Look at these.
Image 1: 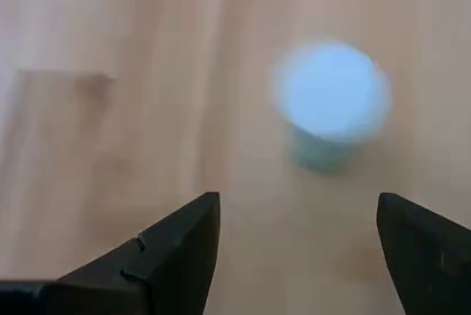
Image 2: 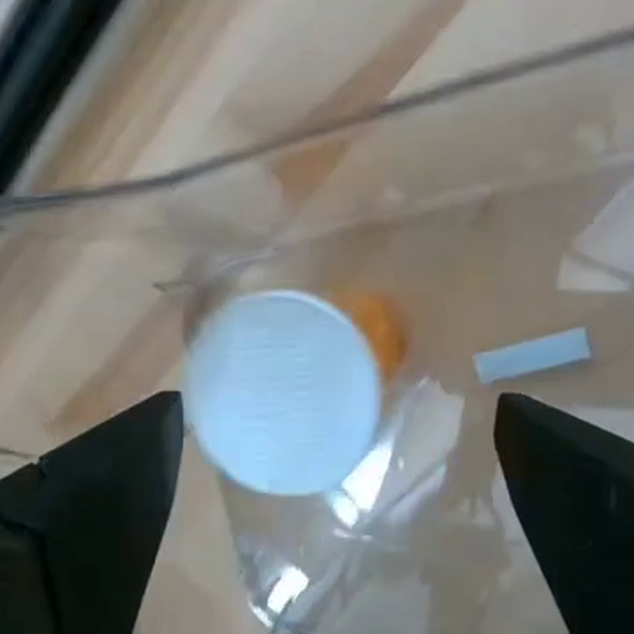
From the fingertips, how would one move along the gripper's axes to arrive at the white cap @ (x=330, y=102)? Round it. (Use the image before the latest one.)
0.00 m to the right / 0.03 m up / 0.00 m back.
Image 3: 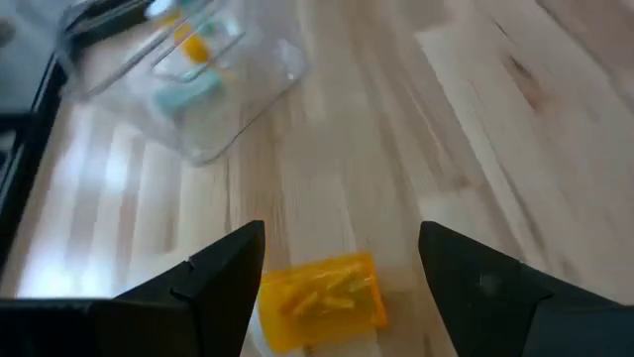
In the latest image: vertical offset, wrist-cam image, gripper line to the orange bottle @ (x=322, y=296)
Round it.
0.07 m down.
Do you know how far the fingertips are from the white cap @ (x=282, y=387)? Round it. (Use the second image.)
0.02 m.
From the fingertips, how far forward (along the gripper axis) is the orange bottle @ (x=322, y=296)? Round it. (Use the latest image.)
0.05 m.
